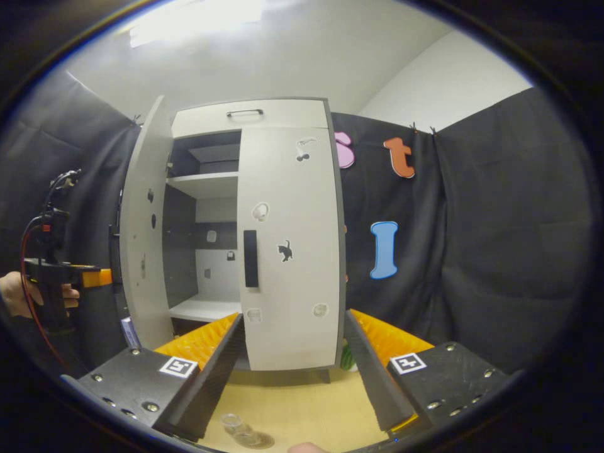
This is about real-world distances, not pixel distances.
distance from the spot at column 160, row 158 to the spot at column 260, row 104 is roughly three hundred sixty-four millimetres
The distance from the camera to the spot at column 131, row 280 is two hundred seventy-nine millimetres.
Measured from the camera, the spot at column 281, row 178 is five hundred nine millimetres away.
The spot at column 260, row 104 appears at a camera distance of five hundred thirty-two millimetres.
